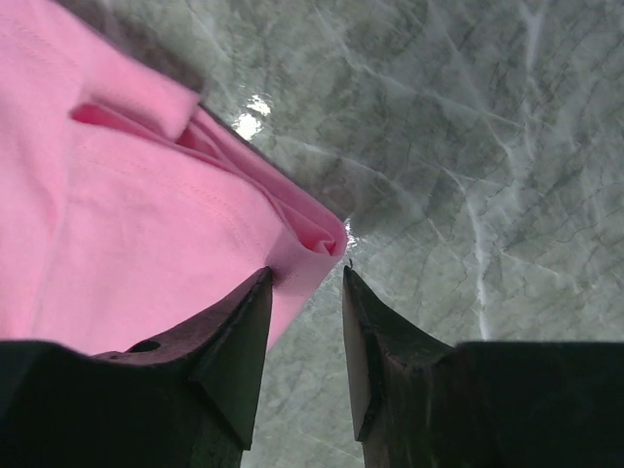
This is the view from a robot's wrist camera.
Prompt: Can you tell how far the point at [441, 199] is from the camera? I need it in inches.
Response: Maybe 5.9 in.

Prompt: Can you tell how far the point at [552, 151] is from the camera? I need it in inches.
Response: Maybe 5.4 in.

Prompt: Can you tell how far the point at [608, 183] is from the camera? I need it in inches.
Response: Maybe 5.5 in.

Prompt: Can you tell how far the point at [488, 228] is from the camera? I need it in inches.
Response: Maybe 6.1 in.

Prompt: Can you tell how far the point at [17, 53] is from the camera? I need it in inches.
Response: Maybe 5.3 in.

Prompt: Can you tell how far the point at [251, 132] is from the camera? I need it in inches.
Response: Maybe 5.8 in.

